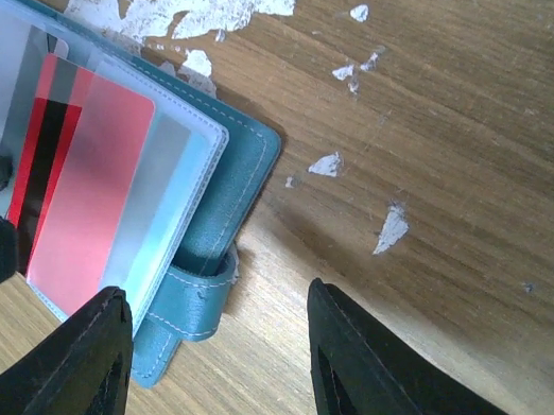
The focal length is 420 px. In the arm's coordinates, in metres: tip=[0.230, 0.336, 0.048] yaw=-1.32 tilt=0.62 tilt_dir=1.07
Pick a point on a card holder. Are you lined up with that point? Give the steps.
Card holder: pixel (185, 310)
Spot straight below the gripper: (274, 267)
Gap right in the picture ≈ -0.023 m
Gap up in the picture ≈ -0.012 m
Picture right, in the arm's axes = (cos(yaw), sin(yaw)) = (cos(-1.32), sin(-1.32)) = (0.248, -0.969)
Picture up, in the arm's axes = (-sin(yaw), cos(yaw)) = (0.969, 0.248)
Move = gap right × picture right + gap up × picture up = -0.023 × (0.248, -0.969) + (-0.012) × (0.969, 0.248) = (-0.017, 0.019) m
Goal = tip + move = (0.230, 0.336) + (-0.017, 0.019) = (0.213, 0.355) m
Distance to move = √((-0.017)² + 0.019²) = 0.025 m
Lined up (within 0.02 m)? 0.025 ≥ 0.02, so no
